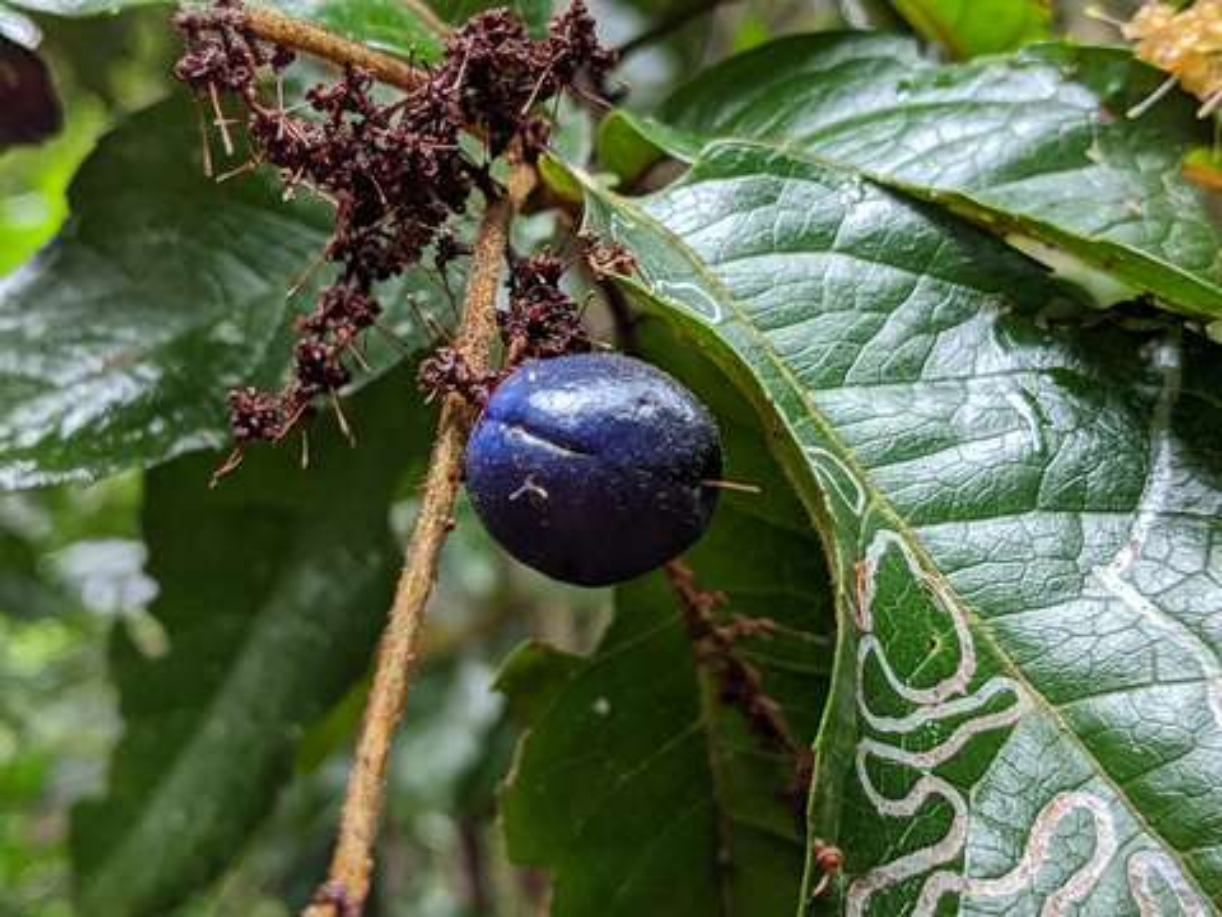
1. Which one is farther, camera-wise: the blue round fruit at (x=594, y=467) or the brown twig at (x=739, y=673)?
brown twig
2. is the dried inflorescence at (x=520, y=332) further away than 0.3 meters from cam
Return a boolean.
False
